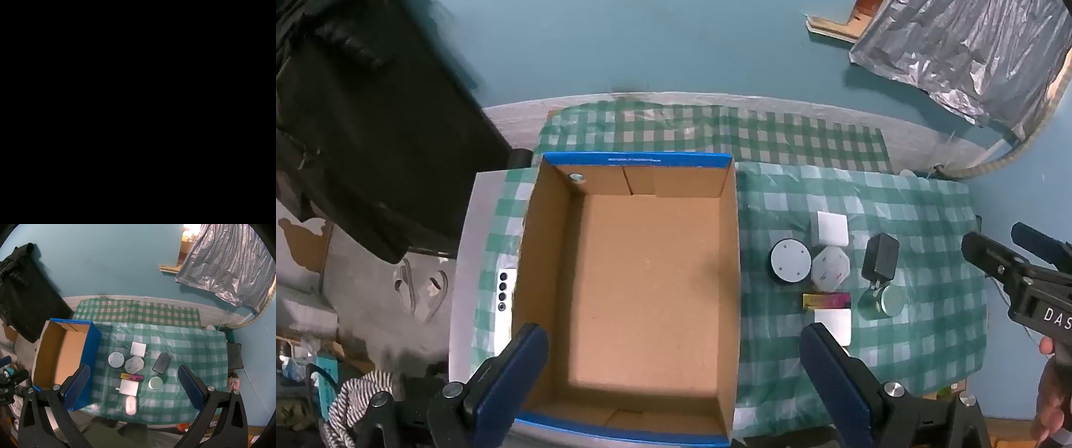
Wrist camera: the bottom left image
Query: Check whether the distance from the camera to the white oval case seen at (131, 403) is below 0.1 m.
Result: no
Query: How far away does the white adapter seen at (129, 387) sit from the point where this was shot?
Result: 31.8 cm
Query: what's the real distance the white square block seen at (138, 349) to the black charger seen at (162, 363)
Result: 9.3 cm
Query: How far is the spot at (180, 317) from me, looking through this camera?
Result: 81.8 cm
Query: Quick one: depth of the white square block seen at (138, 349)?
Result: 36.9 cm
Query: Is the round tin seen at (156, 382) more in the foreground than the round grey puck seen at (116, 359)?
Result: yes
